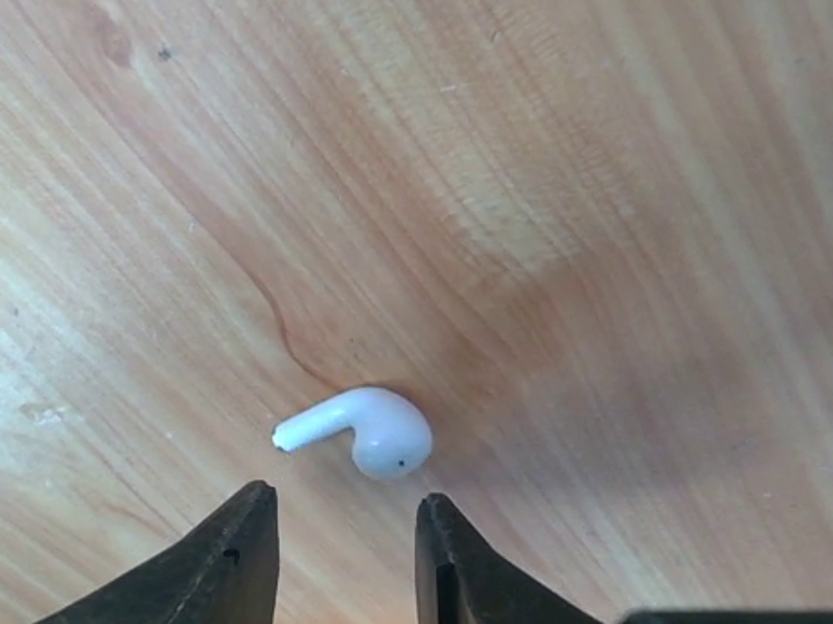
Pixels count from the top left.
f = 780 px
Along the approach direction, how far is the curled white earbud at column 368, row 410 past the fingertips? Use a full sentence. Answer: For the fingertips to be even with the curled white earbud at column 368, row 410, the arm must advance 12 millimetres.
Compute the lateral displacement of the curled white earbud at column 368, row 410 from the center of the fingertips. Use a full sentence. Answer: The lateral offset of the curled white earbud at column 368, row 410 from the gripper fingertips is 5 millimetres to the right.
